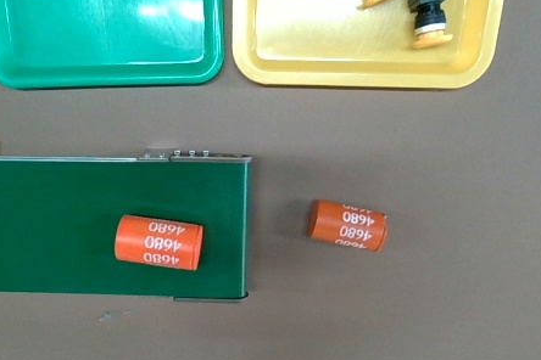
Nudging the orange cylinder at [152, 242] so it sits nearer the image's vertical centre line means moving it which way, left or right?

right

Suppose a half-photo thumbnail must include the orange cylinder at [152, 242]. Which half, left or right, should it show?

left

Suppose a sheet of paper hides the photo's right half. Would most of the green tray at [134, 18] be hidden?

no

